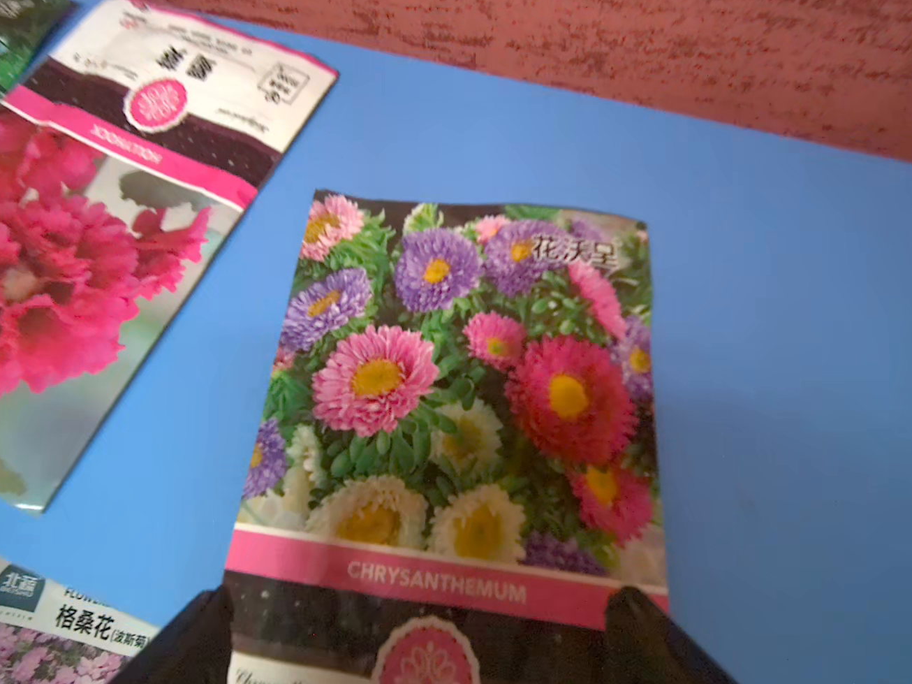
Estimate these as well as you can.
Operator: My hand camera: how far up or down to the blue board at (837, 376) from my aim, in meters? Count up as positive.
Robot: 0.022
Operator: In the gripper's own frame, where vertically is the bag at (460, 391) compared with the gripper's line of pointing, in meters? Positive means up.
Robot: 0.018
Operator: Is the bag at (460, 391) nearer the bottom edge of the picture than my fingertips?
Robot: no
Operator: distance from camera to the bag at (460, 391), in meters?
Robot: 0.135
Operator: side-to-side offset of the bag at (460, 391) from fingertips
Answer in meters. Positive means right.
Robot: 0.013
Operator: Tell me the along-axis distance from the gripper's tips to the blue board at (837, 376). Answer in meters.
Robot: 0.056
